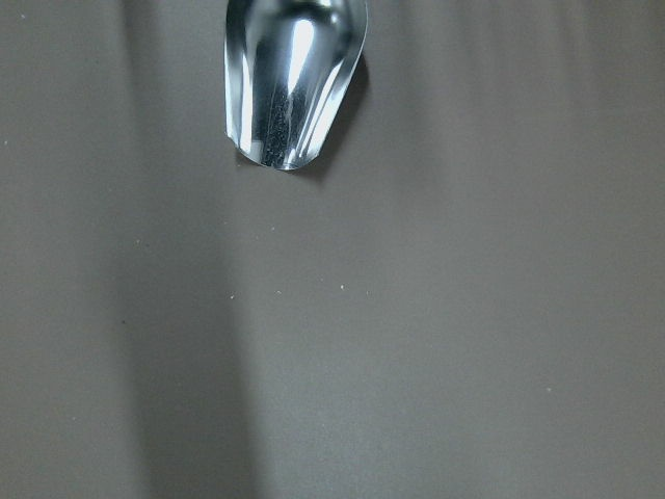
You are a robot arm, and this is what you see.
How far away does point x=81, y=278 sit from the point where this was shot? Reply in plain English.
Answer: Somewhere near 36.2 cm.
Taking depth into account, what's the distance between point x=511, y=184 and point x=81, y=278? Reply in plain English.
Answer: Best guess: 33.5 cm.
Estimate how far point x=197, y=341 lies from point x=470, y=307 in the physical scene. Reply in plain English.
Answer: Best guess: 21.0 cm.
So how far is point x=315, y=290 from point x=151, y=246? Reply in plain English.
Answer: It's about 12.8 cm.
